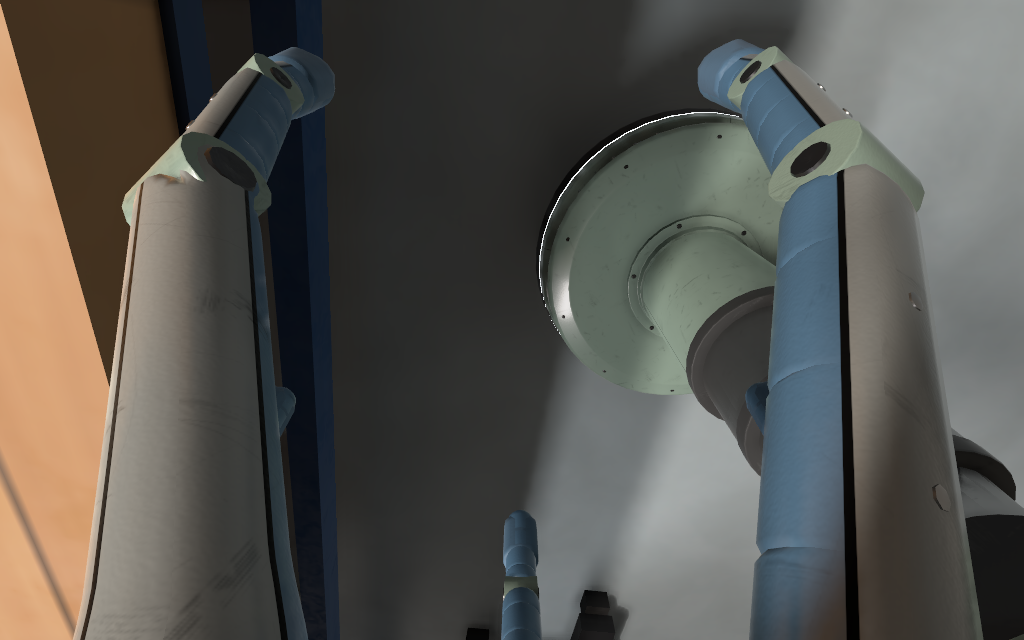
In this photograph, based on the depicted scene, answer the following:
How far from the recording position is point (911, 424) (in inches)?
1.63

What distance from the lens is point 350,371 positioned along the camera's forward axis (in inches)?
42.77

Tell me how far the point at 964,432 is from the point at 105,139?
164.3cm

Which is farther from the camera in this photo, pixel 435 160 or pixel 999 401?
pixel 999 401

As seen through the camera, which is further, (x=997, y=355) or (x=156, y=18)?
(x=997, y=355)

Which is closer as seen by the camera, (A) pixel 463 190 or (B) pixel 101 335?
(B) pixel 101 335

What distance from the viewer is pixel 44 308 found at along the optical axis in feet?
0.502

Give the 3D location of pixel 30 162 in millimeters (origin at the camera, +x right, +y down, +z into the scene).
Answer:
(-135, -44, 133)

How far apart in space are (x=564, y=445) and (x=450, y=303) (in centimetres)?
47.2

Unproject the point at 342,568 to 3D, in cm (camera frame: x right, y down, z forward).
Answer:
(-50.2, 73.5, 139.5)

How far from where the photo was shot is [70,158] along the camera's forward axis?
0.140 meters

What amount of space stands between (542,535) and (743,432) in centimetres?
106.7

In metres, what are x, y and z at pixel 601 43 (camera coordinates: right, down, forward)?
(0.151, -0.466, 0.794)

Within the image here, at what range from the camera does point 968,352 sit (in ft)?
3.486

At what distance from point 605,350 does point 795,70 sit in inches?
26.51

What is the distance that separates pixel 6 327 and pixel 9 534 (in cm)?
10.9

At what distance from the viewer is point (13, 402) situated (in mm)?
170

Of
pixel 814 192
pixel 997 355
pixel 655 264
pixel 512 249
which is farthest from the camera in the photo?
pixel 997 355

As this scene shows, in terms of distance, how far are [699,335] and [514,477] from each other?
34.17 inches

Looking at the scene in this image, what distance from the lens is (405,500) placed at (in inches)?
50.01

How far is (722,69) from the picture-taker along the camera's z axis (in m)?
0.117

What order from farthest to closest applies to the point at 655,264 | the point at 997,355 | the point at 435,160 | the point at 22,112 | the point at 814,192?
the point at 997,355, the point at 435,160, the point at 655,264, the point at 22,112, the point at 814,192

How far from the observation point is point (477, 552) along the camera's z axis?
1.363m
